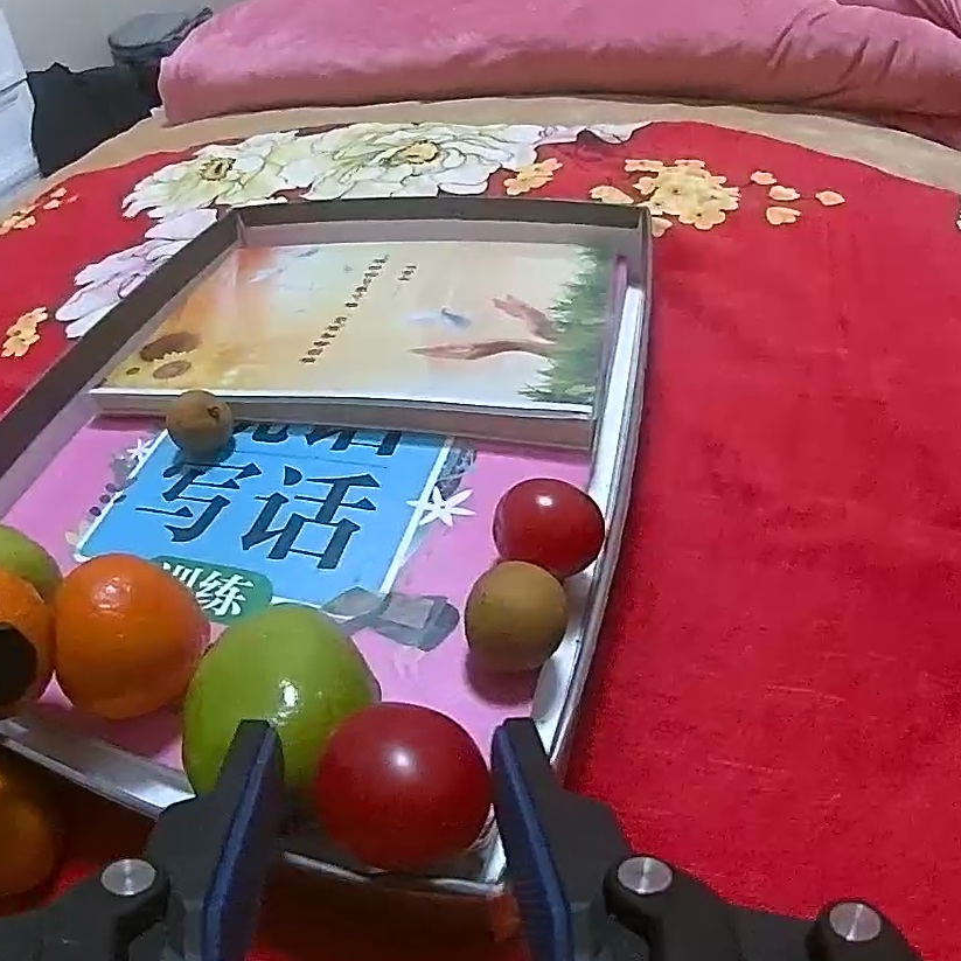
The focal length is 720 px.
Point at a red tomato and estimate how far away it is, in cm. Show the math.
Location: (401, 782)
Opposite edges: (366, 865), (442, 713)
Apparent size = sqrt((442 - 366)**2 + (865 - 713)**2) = 170 px
Real size ~ 2.7 cm
Distance from the camera = focal length * real size / apparent size = 720 * 2.7 / 170 = 11.4 cm
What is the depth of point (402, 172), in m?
0.416
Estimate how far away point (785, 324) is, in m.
0.246
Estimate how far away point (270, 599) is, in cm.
20.3
